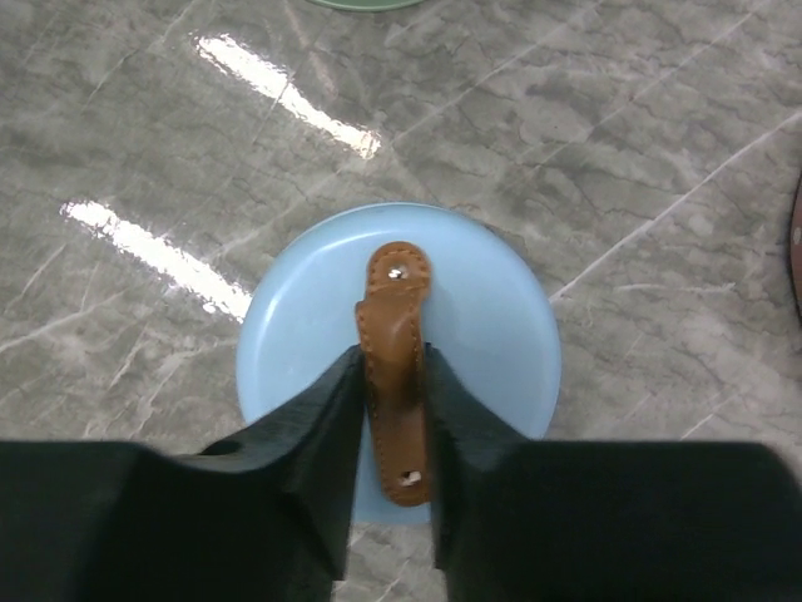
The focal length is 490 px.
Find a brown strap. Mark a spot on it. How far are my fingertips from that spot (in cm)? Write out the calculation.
Where the fingertips would meet: at (392, 359), depth ≈ 14.9 cm
Brown strap: at (399, 272), depth ≈ 14.7 cm
Ahead = object depth - fingertip depth = 14.7 - 14.9 = -0.2 cm
Right of the fingertips ≈ 0.2 cm
Down from the fingertips ≈ -2.6 cm
Straight-line distance = √(ahead² + right² + down²) = √((-0.2)² + 0.2² + (-2.6)²) = 2.6 cm
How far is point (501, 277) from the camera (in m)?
0.155
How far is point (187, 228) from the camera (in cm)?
16.9
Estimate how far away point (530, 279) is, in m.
0.158
